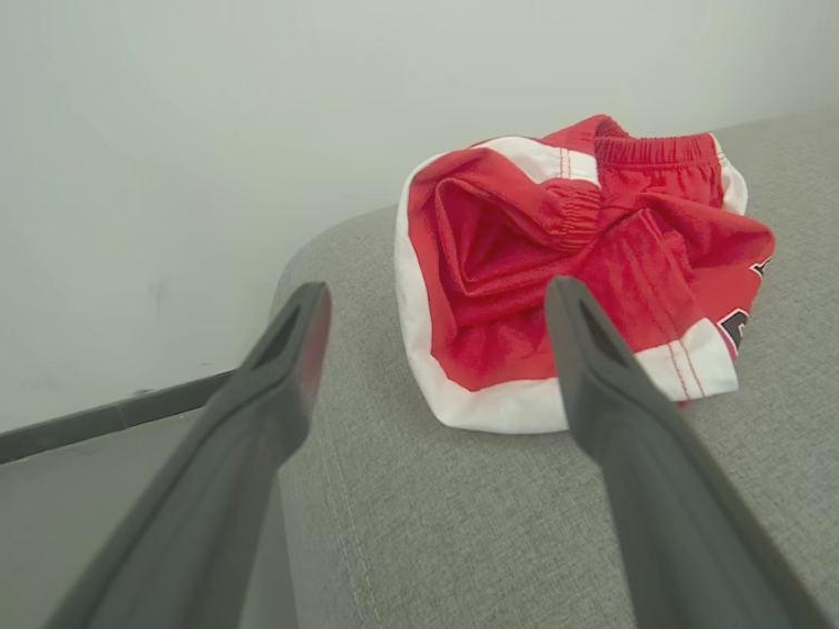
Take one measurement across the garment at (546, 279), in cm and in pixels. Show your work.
Actual size ≈ 19.2 cm
Edge pixels: (399, 312), (768, 231)
Apparent size = √((768 − 399)² + (312 − 231)²) = 378 px
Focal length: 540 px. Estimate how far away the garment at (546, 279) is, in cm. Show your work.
Depth = focal length × actual size / apparent size = 540 × 19.2 / 378 = 27.4 cm
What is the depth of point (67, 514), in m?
0.71
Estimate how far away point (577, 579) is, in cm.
20.9
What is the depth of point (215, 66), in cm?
62.3
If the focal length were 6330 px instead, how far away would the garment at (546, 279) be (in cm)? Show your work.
Depth = focal length × actual size / apparent size = 6330 × 19.2 / 378 = 321.5 cm
